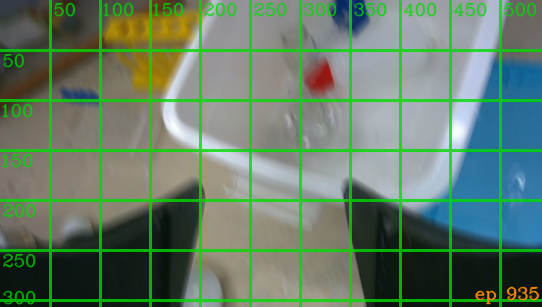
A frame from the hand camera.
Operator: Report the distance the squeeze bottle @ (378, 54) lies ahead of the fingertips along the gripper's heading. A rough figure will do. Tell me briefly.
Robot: Something like 23 cm.
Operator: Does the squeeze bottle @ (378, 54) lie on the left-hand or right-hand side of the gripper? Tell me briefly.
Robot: Confirmed: right.
